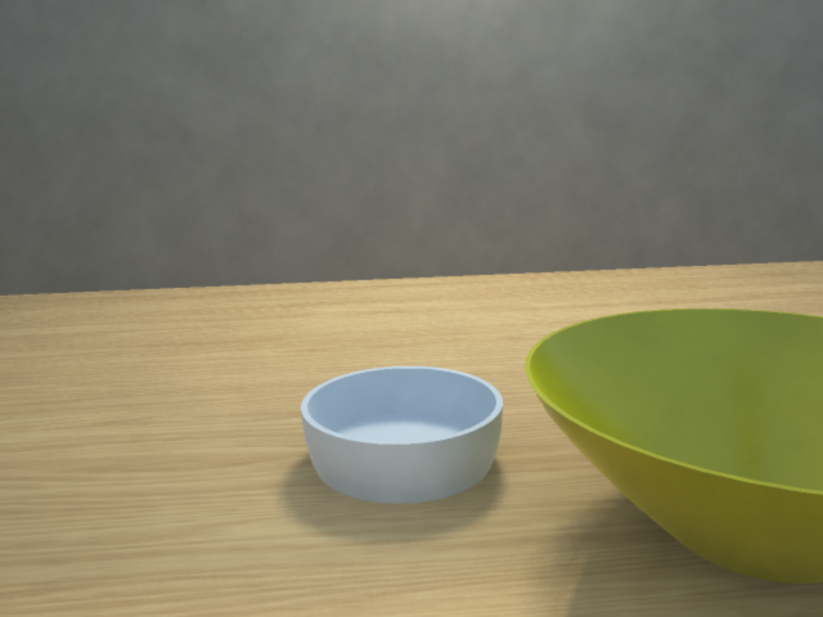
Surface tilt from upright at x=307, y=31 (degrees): 0
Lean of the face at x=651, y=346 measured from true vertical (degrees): 37
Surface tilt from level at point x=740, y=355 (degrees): 50
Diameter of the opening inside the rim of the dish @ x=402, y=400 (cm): 11.6
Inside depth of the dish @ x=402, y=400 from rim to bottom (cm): 3.2
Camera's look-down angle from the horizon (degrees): 15
